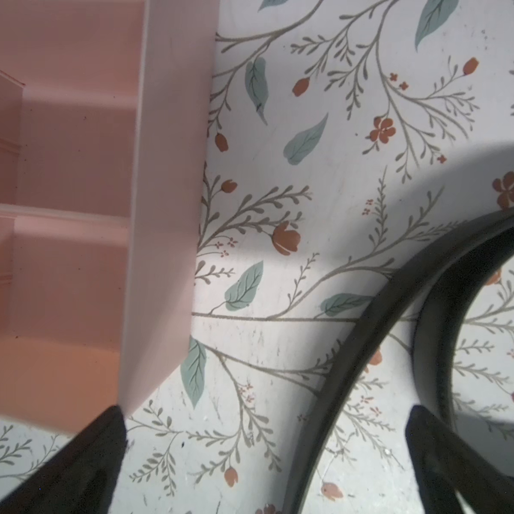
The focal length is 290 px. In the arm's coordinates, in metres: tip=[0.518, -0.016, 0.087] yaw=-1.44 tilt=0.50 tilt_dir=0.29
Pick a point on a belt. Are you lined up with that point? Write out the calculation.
Belt: pixel (457, 263)
Where the gripper would land: (275, 356)
Gap right in the image ≈ 0.084 m
Gap up in the image ≈ 0.048 m
Image right, in the arm's axes = (cos(yaw), sin(yaw)) = (cos(-1.44), sin(-1.44)) = (0.130, -0.991)
Image up, in the arm's axes = (-sin(yaw), cos(yaw)) = (0.991, 0.130)
Move = gap right × image right + gap up × image up = 0.084 × (0.130, -0.991) + 0.048 × (0.991, 0.130) = (0.058, -0.077) m
Goal = tip + move = (0.518, -0.016) + (0.058, -0.077) = (0.576, -0.093) m
Distance to move = √(0.058² + (-0.077)²) = 0.096 m
Lined up (within 0.02 m)? 0.096 ≥ 0.02, so no
